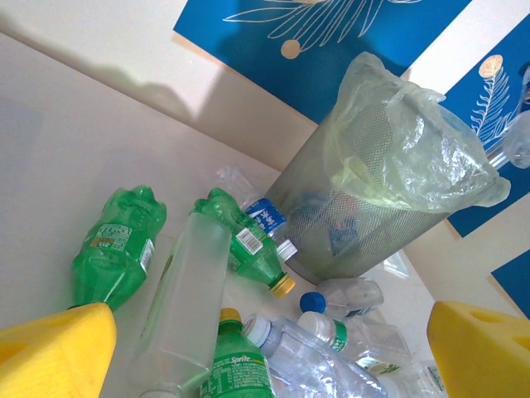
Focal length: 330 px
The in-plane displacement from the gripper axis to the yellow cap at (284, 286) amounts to 20 mm right and 194 mm down.
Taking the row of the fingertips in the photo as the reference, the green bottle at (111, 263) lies above it.
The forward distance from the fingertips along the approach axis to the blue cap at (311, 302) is 248 mm.
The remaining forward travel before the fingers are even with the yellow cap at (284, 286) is 240 mm.
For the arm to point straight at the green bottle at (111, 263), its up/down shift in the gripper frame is 85 mm down.
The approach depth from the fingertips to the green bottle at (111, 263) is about 139 mm.
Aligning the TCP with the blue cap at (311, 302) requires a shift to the right.
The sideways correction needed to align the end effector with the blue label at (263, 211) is 6 mm left.
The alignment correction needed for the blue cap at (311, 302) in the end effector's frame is 56 mm right and 227 mm down.
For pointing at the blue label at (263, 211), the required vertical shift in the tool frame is down.
